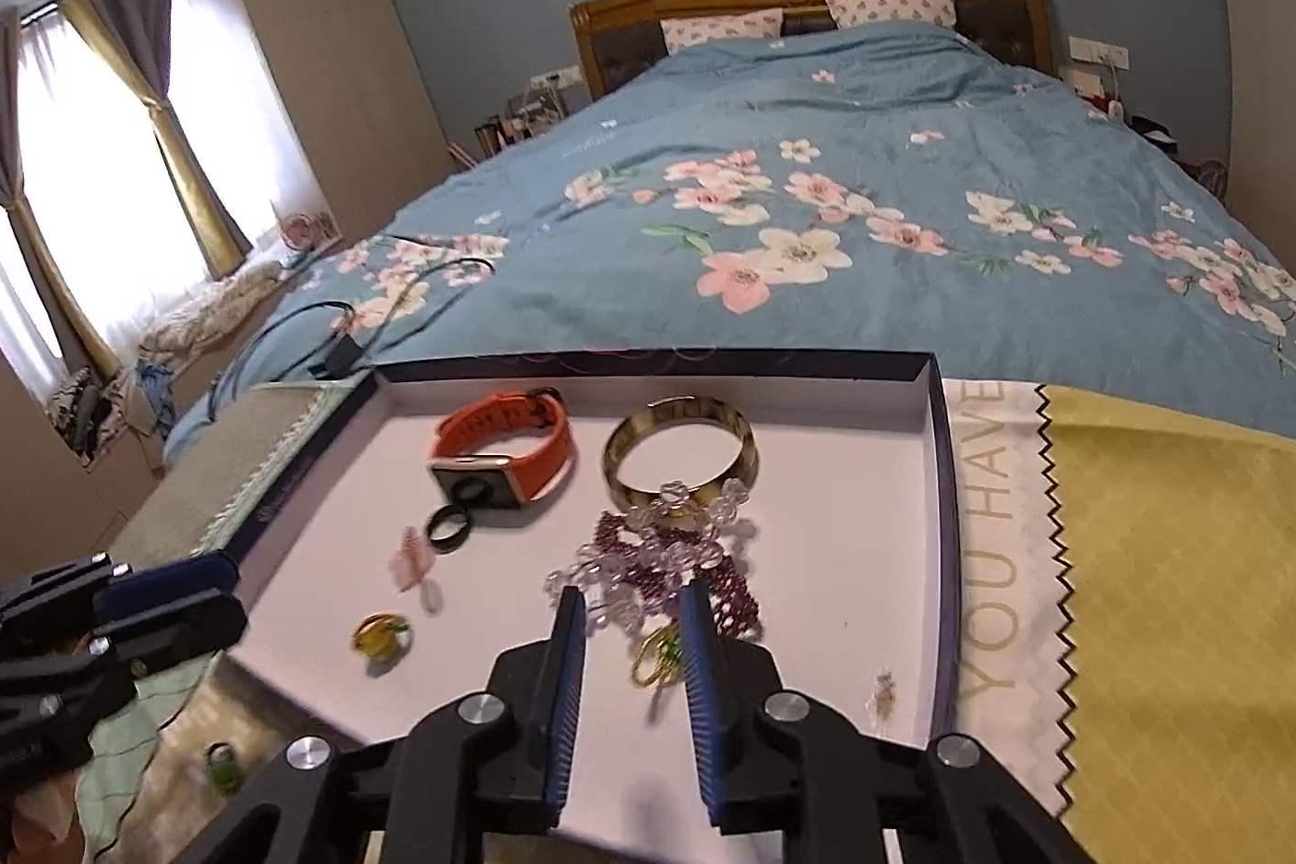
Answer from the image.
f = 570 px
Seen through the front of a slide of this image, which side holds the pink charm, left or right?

left

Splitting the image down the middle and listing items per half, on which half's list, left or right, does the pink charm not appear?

right

